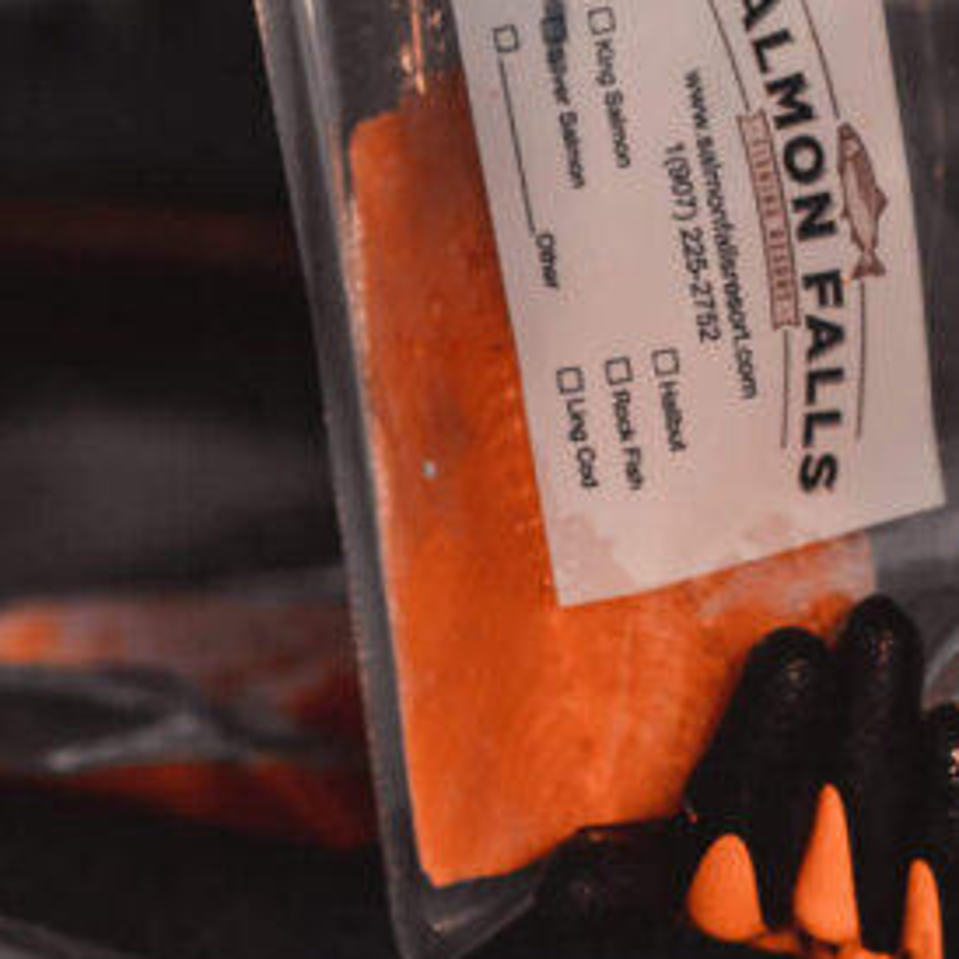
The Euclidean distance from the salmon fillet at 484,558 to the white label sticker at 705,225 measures 9.3 centimeters.
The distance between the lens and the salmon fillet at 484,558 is 86.0 centimeters.
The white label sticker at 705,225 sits 85.3 centimeters from the camera.
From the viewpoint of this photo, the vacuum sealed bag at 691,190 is 85.2 centimeters away.
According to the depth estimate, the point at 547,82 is 84.5 centimeters from the camera.
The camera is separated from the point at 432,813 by 86.1 centimeters.
